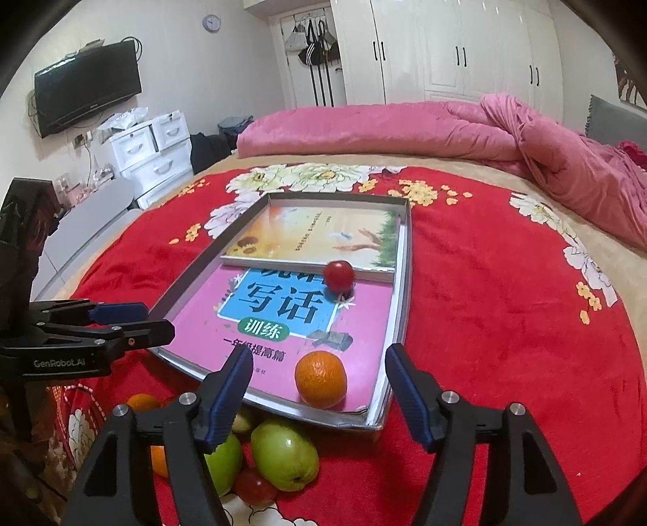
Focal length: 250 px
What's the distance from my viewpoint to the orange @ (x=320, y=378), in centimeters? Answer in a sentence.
The orange @ (x=320, y=378) appears at a camera distance of 13.9 centimeters.
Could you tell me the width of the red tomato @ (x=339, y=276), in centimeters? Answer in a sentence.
The real width of the red tomato @ (x=339, y=276) is roughly 2.9 centimeters.
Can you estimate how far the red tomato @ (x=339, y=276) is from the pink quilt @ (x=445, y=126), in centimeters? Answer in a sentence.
The Euclidean distance from the pink quilt @ (x=445, y=126) to the red tomato @ (x=339, y=276) measures 63.0 centimeters.
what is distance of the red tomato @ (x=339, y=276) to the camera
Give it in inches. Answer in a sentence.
The camera is separated from the red tomato @ (x=339, y=276) by 8.8 inches.
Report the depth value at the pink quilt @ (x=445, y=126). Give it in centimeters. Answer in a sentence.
The camera sees the pink quilt @ (x=445, y=126) at a depth of 53.1 centimeters.
